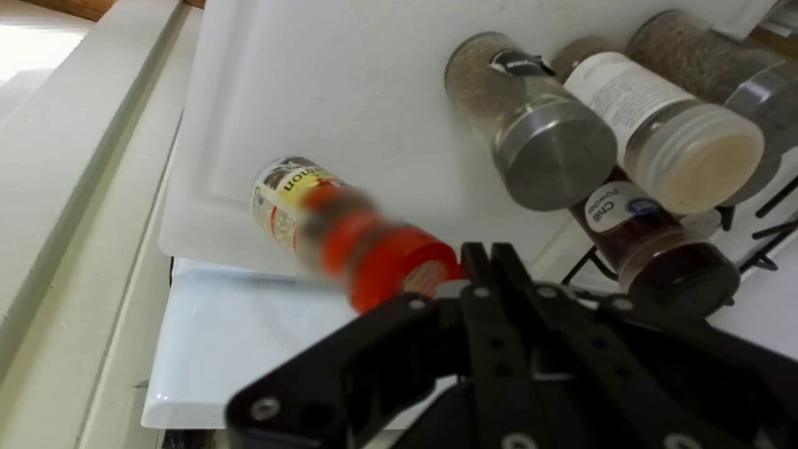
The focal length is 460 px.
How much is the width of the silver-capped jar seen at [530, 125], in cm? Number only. 3.9
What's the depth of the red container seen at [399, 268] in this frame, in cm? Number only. 16.7
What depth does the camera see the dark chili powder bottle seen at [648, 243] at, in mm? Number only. 233
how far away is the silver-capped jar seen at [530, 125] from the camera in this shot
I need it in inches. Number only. 6.6
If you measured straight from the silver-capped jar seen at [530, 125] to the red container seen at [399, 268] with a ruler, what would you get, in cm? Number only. 7.2
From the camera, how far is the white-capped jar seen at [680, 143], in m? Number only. 0.178
